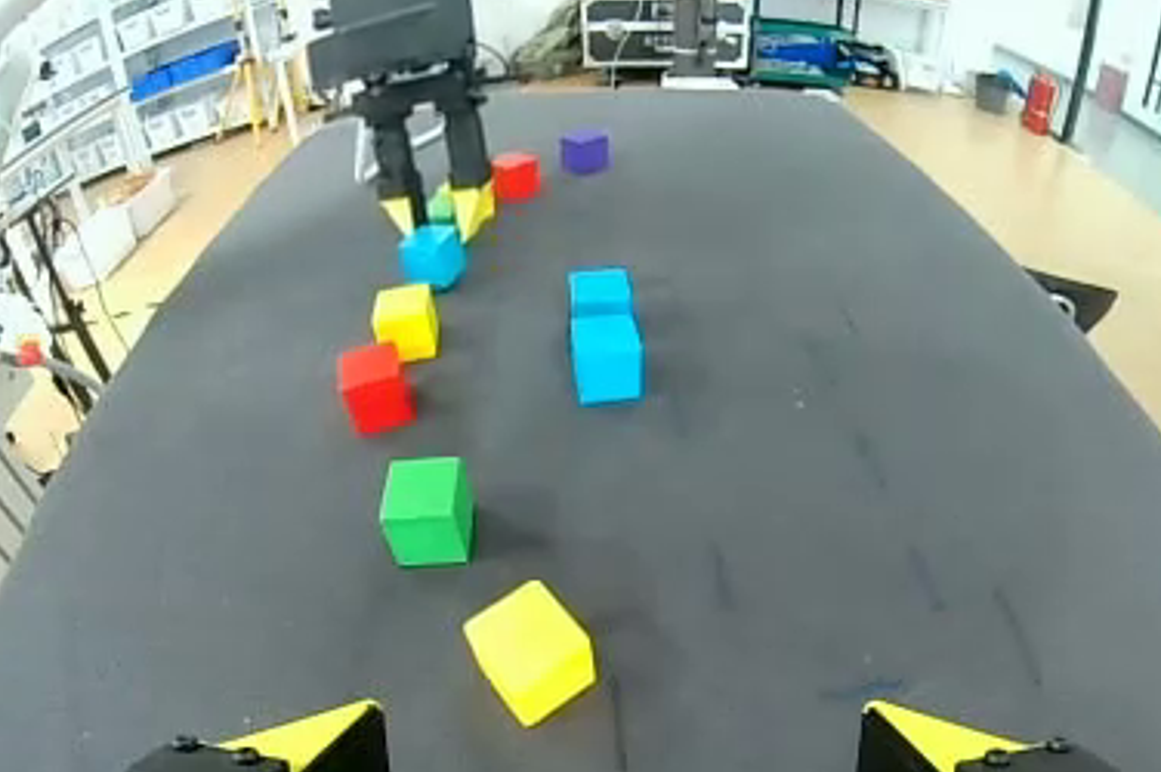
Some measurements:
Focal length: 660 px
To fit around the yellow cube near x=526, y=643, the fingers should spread 3.1 centimetres.
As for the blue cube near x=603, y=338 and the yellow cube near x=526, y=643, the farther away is the blue cube.
